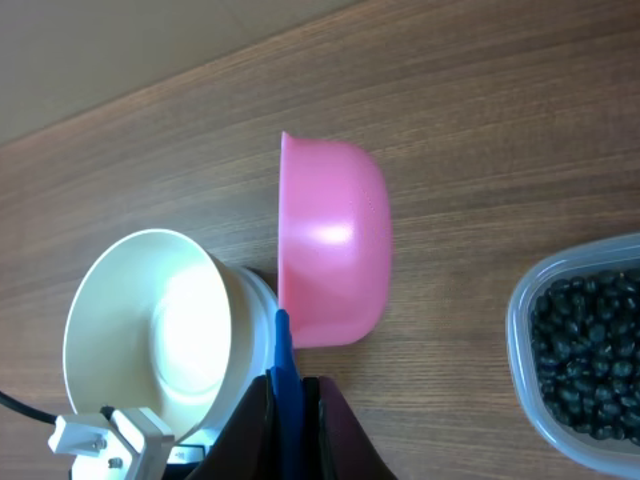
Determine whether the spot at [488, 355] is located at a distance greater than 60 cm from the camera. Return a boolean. false
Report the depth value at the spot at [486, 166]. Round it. Looks like 35 cm.
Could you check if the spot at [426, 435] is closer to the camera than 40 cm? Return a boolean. true
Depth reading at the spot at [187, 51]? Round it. It's roughly 49 cm from the lens.
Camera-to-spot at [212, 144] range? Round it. The camera is 47 cm from the spot at [212, 144].
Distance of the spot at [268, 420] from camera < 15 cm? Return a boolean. true
